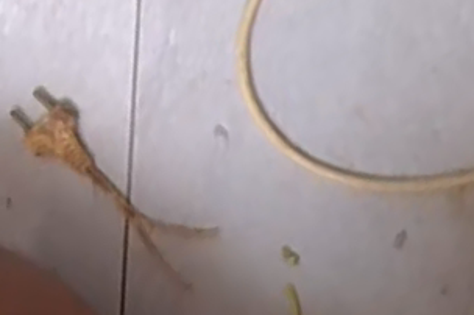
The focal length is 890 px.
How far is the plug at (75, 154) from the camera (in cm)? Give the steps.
Edge pixels: (34, 89), (204, 237)
Real size ≈ 13.3 cm
Size in the image = √((204 − 34)² + (237 − 89)²) = 225 px
Depth = focal length × real size ÷ size in the image = 890 × 13.3 ÷ 225 = 52.6 cm
